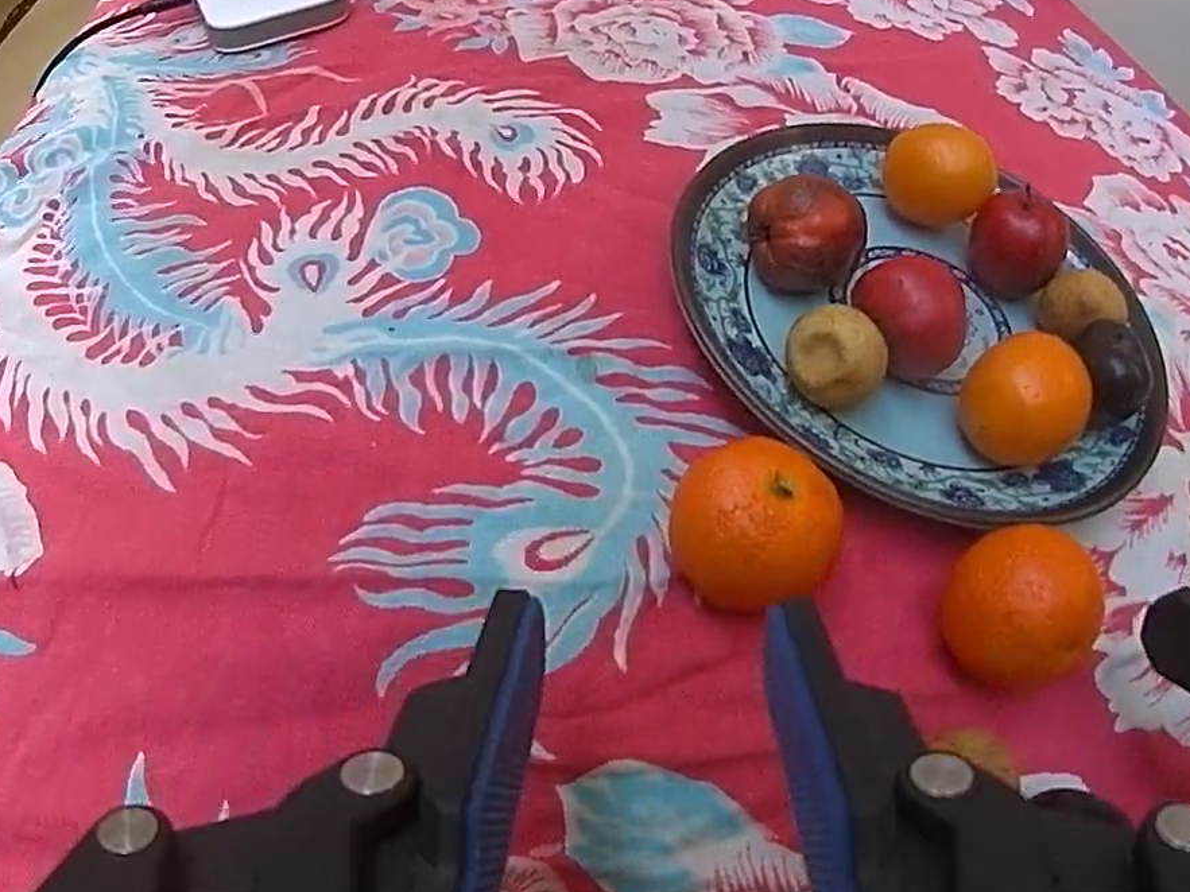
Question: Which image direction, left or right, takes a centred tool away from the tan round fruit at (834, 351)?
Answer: left

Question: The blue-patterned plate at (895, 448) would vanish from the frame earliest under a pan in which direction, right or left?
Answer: left

